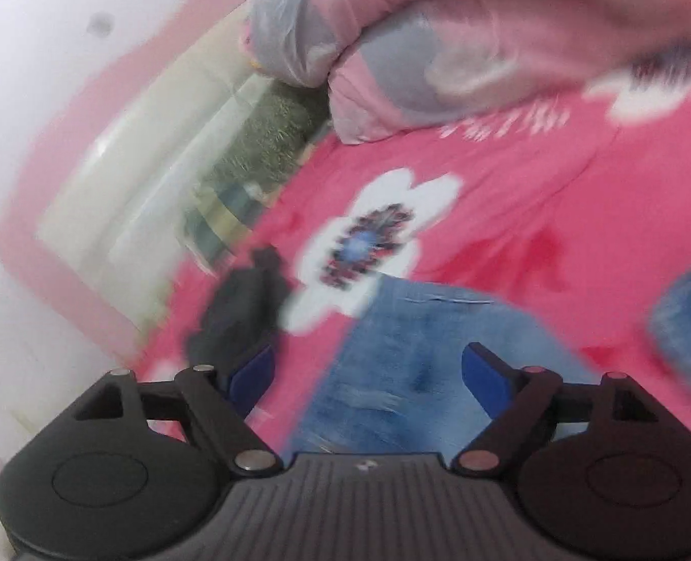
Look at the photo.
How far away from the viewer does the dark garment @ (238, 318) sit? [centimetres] 46.1 centimetres
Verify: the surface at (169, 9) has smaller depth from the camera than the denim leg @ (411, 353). No
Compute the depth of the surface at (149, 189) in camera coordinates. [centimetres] 86.9 centimetres
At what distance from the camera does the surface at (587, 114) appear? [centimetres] 32.3 centimetres
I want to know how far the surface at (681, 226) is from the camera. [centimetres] 19.7 centimetres
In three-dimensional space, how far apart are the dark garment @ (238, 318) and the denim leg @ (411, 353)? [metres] 0.244 metres
